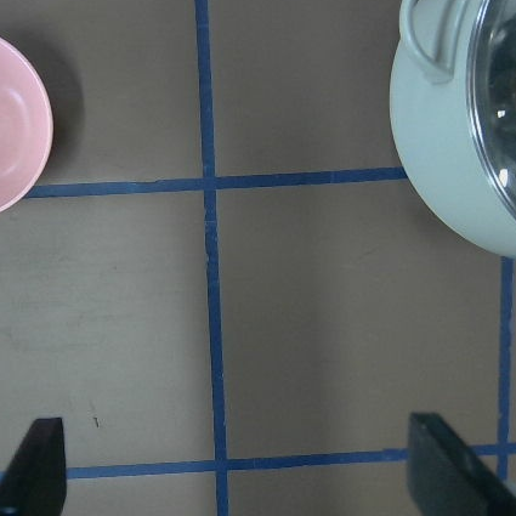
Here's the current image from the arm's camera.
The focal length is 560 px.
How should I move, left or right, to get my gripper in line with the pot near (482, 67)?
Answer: That's right.
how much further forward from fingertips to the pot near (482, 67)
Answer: The pot near (482, 67) is 16.0 cm ahead.
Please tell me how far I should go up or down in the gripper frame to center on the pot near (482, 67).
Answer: Go 12.9 cm up.
